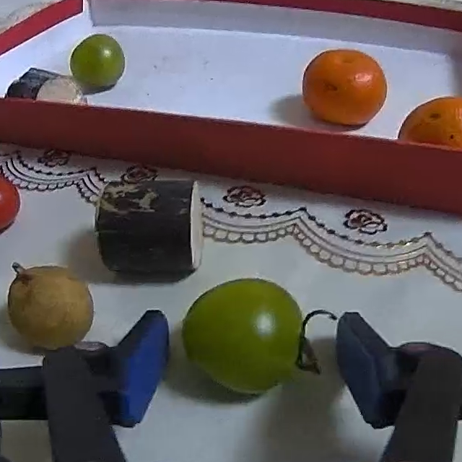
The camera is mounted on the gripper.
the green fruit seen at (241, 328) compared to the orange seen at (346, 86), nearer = green fruit
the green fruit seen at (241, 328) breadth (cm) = 3.1
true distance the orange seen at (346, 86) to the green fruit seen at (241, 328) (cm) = 16.8
